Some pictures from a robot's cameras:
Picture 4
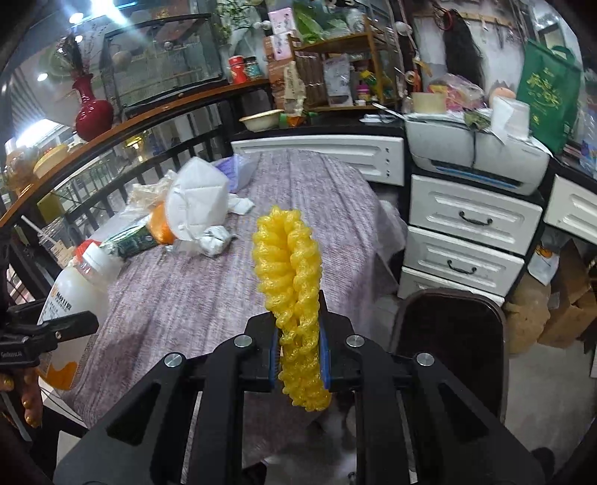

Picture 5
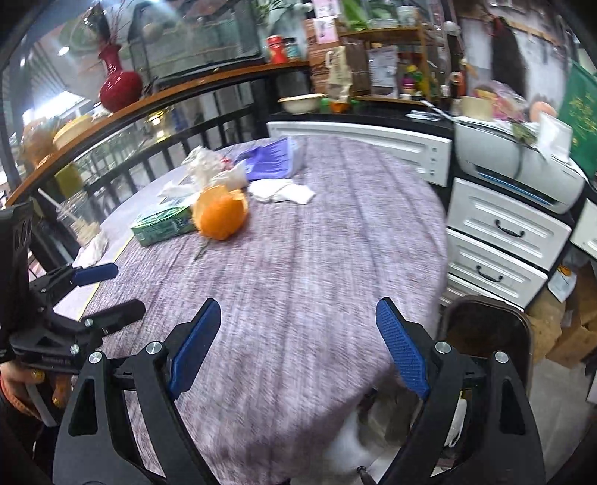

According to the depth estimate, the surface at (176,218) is 309 mm from the camera.
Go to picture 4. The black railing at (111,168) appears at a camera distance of 1039 mm.
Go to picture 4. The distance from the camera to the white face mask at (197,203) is 291 mm.
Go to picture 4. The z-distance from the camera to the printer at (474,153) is 404 mm.
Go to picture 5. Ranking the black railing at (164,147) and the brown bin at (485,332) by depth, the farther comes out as the black railing.
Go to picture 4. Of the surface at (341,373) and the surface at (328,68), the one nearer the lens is the surface at (341,373).
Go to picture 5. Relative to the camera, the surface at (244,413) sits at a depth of 131 mm.
